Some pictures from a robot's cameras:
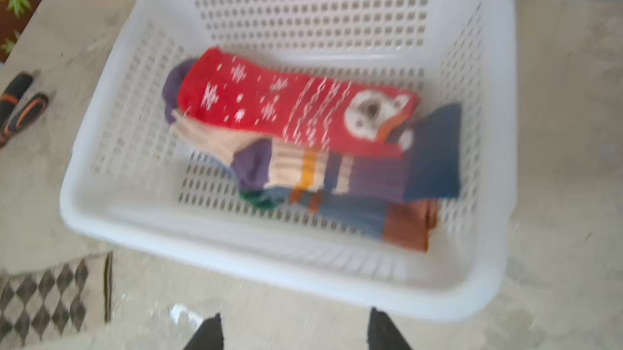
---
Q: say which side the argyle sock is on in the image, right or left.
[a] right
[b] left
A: [b] left
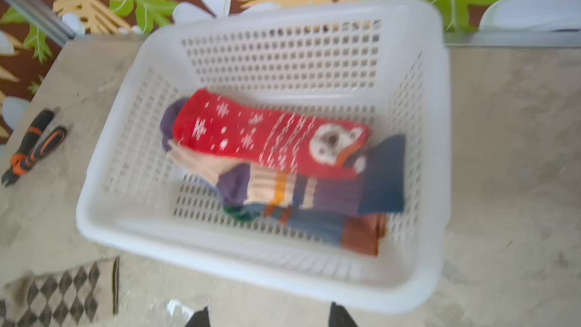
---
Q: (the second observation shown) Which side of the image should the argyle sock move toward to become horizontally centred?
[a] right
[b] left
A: [a] right
